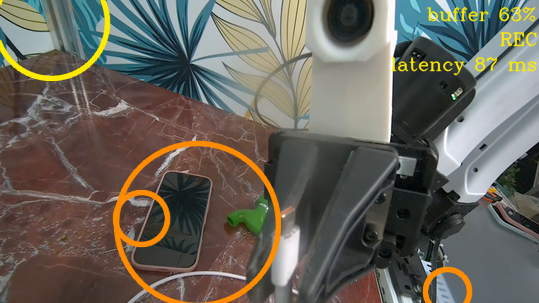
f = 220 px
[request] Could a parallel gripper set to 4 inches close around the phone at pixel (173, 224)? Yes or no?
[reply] Yes
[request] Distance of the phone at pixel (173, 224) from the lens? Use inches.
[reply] 11.8 inches
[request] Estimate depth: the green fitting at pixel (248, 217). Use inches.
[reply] 13.3 inches
